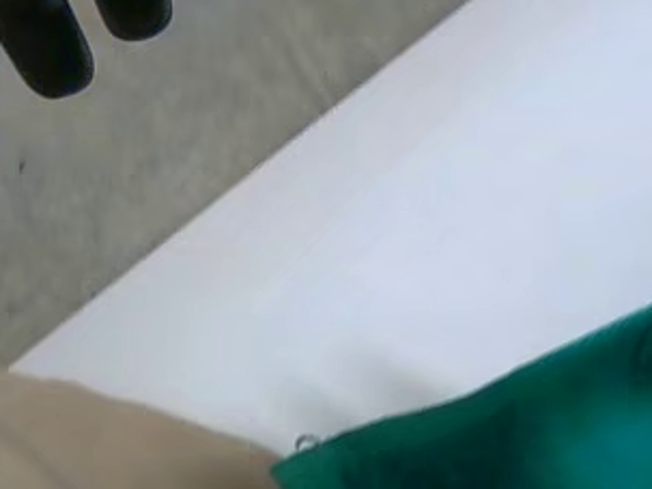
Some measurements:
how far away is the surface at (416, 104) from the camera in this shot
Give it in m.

I'd say 0.554m.

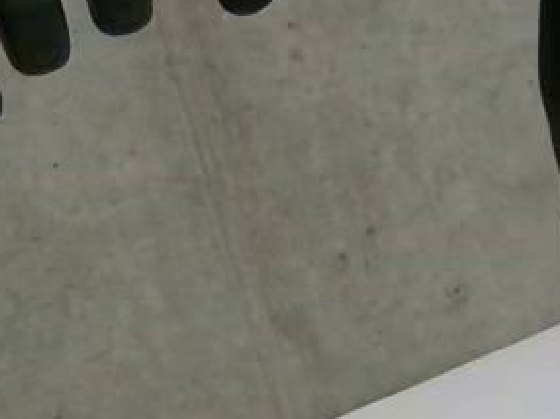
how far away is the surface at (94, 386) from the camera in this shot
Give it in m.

I'd say 0.689m.

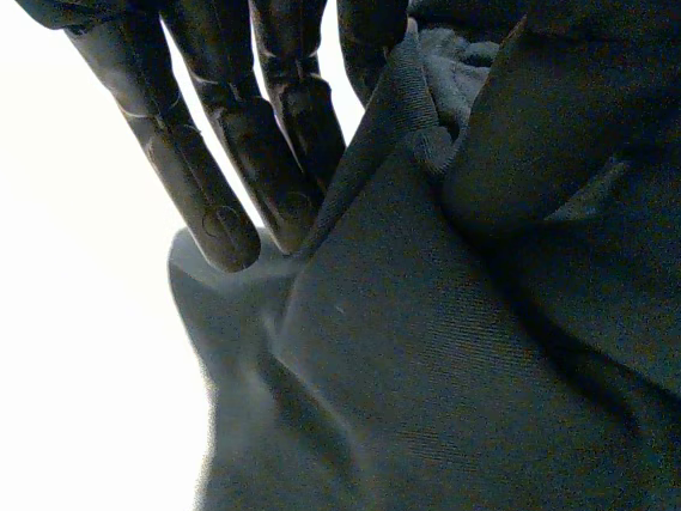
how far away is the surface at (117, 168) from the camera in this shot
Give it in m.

I'd say 0.609m.

